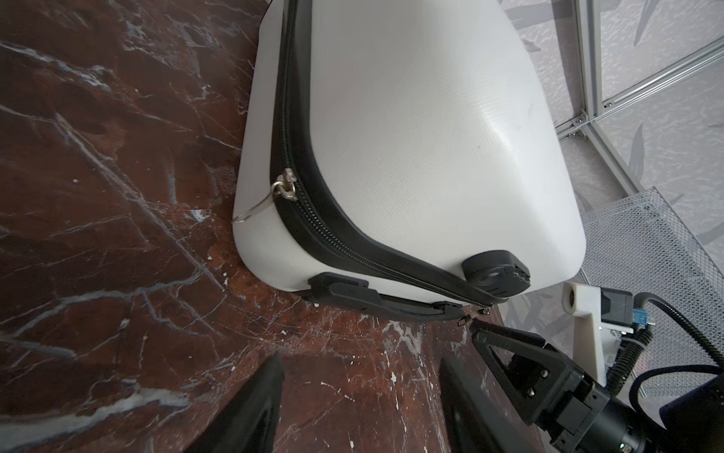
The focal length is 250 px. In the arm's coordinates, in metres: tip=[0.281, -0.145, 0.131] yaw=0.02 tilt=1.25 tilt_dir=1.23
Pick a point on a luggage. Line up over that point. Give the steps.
Luggage: pixel (411, 137)
Where the gripper would land: (217, 396)
Offset right in the picture: about -0.009 m, ignoring height (the point only appears right of the landing spot because of the viewpoint)
Offset up in the picture: about 0.082 m
Picture right, in the arm's axes = (cos(yaw), sin(yaw)) = (cos(0.02), sin(0.02)) = (1.000, 0.020)
Picture up, in the arm's axes = (-sin(yaw), cos(yaw)) = (-0.020, 1.000)
Move = offset right * picture right + offset up * picture up = -0.009 * (1.000, 0.020) + 0.082 * (-0.020, 1.000) = (-0.011, 0.082) m
Goal = tip + move = (0.281, -0.145) + (-0.011, 0.082) = (0.270, -0.063) m
Distance to move = sqrt((-0.011)^2 + 0.082^2) = 0.083 m
Already lined up (within 0.02 m)? 0.083 >= 0.02, so no
